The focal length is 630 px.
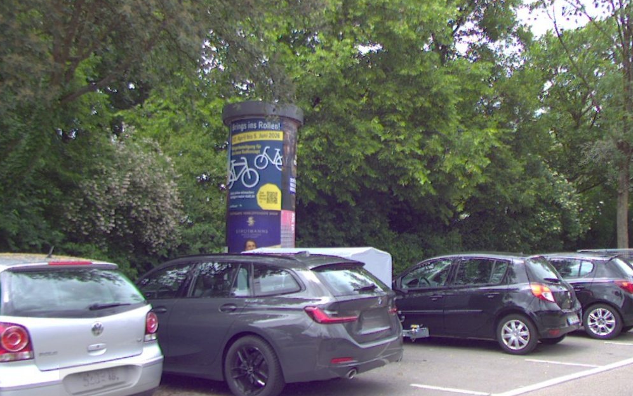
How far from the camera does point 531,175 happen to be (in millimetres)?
28239

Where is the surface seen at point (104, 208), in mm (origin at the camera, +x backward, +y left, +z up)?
(-15306, 5206, -239)

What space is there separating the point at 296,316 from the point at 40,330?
92.8 inches

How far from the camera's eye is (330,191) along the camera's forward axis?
19.3 metres

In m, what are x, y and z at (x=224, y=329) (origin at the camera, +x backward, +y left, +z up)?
(-6.29, 0.93, -1.28)

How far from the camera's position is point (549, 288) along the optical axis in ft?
29.5

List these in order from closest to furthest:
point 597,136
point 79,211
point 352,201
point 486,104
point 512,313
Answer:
point 512,313 < point 79,211 < point 352,201 < point 486,104 < point 597,136

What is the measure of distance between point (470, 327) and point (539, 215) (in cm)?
2061

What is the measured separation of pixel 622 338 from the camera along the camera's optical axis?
10589 millimetres

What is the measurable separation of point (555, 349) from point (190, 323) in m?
5.70

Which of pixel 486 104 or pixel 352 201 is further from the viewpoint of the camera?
pixel 486 104

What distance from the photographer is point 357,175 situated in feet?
63.0

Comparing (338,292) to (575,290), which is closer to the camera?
(338,292)

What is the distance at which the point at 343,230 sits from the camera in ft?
66.3

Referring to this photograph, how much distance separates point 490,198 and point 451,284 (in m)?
16.7

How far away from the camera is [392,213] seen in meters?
24.7

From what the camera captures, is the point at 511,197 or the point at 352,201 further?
the point at 511,197

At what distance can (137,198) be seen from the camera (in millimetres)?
15525

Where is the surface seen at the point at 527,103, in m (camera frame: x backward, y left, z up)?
(-28.45, -9.32, 4.02)

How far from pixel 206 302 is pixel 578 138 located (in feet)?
93.7

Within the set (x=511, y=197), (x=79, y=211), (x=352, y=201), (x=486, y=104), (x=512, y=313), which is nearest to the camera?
(x=512, y=313)

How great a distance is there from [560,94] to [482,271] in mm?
24438

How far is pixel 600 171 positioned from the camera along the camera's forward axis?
1296 inches
